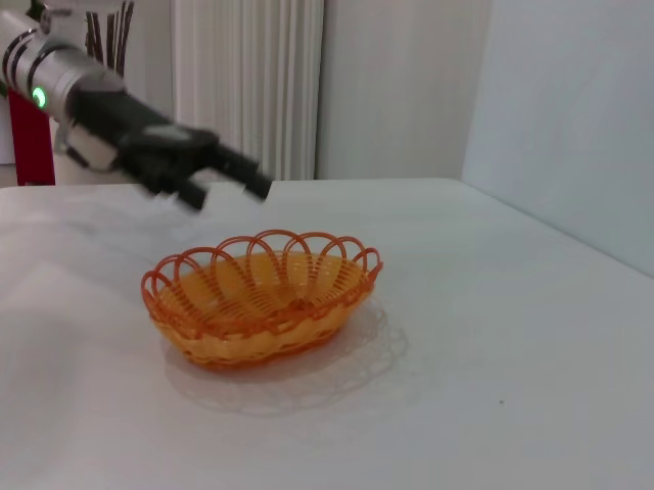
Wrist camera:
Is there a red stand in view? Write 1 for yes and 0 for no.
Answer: 1
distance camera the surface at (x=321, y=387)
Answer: 34.9 centimetres
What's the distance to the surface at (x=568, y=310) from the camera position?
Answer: 46.7 centimetres
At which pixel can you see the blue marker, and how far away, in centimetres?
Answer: No blue marker in view, so I can't say.
